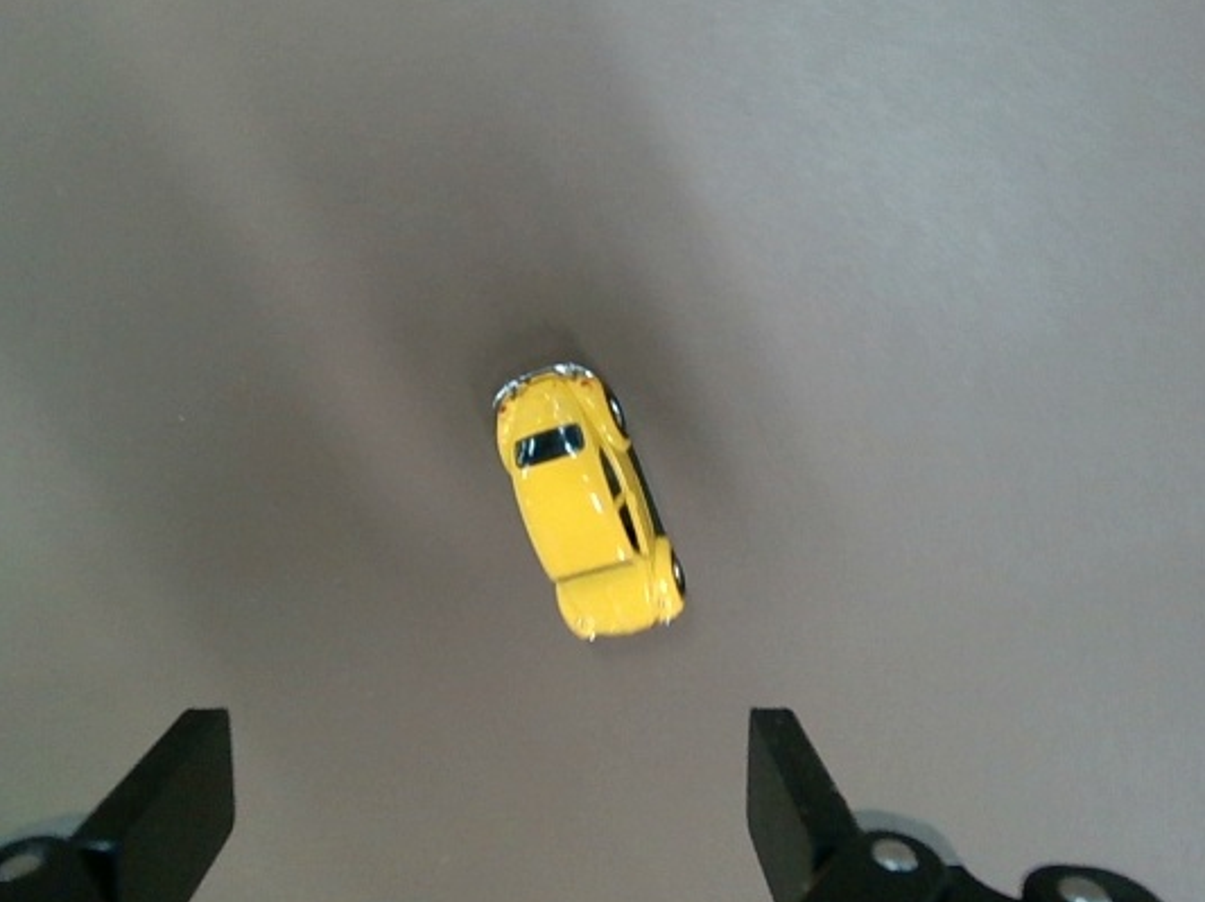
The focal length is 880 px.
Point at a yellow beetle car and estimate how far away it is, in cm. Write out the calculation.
Position in the image: (588, 509)
Edge pixels: (537, 372), (636, 632)
Size in the image = sqrt((636 - 537)^2 + (632 - 372)^2) = 278 px
Physical size ≈ 10.6 cm
Depth = focal length * physical size / size in the image = 880 * 10.6 / 278 = 33.6 cm
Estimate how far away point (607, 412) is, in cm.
31.5
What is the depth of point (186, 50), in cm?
32.5
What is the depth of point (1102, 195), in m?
0.282
